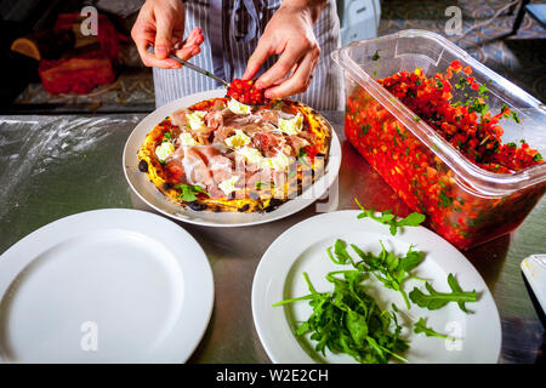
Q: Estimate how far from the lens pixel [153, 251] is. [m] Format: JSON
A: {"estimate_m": 0.630}
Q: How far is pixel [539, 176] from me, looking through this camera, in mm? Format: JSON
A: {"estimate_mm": 546}
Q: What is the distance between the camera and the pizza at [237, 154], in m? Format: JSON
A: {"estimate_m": 0.702}
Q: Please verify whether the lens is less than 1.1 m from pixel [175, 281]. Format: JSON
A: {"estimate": true}
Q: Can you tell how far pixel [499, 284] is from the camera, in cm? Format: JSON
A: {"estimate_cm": 62.4}
